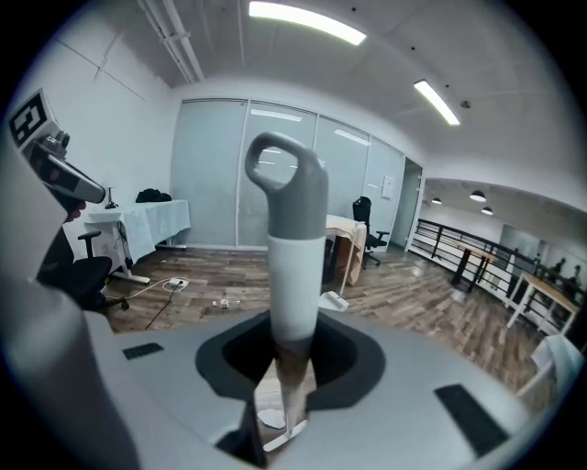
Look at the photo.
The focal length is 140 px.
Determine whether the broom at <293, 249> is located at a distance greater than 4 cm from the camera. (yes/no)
Yes.
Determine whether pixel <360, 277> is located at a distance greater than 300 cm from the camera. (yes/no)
No.
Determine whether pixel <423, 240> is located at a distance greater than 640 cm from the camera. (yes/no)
No.
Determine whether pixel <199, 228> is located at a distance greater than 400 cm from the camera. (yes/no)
No.
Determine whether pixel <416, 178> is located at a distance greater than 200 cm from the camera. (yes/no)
Yes.
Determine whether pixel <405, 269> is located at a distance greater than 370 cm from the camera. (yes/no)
No.
